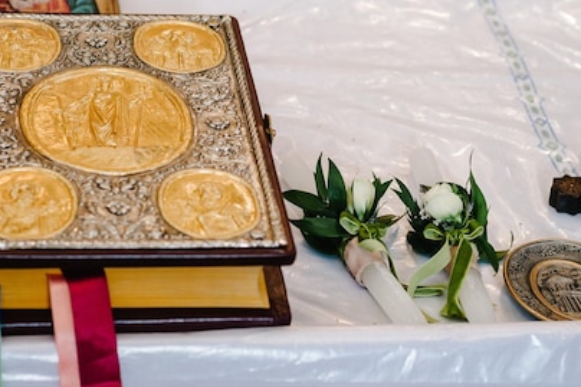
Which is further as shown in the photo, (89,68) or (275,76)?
(275,76)

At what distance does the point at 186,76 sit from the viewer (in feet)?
4.00

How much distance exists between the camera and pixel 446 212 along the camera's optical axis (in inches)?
46.1

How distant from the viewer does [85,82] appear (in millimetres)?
1184

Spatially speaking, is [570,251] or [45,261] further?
[570,251]

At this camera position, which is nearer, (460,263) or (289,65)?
(460,263)

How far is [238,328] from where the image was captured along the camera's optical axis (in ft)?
3.45

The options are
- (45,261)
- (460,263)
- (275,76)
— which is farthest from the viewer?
(275,76)

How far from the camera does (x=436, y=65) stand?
1.61m

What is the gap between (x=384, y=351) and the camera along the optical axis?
106cm

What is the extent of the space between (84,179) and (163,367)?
19 cm

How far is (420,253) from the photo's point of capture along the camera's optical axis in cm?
124

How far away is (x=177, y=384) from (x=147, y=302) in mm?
83

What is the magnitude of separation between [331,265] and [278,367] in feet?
0.61

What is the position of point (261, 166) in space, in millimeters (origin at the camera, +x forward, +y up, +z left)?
(1080, 27, 29)

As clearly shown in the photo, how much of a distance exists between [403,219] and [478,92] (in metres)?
0.34

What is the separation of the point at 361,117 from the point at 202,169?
453 mm

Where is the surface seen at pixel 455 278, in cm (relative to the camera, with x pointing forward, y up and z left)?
(113, -9, -17)

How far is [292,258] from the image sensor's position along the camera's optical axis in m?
0.97

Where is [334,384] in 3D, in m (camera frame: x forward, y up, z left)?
(1.07, -0.18, -0.04)

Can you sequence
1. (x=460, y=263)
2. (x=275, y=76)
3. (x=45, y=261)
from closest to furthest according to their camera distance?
1. (x=45, y=261)
2. (x=460, y=263)
3. (x=275, y=76)

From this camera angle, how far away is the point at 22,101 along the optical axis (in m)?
1.13

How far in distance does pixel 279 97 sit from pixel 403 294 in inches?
18.2
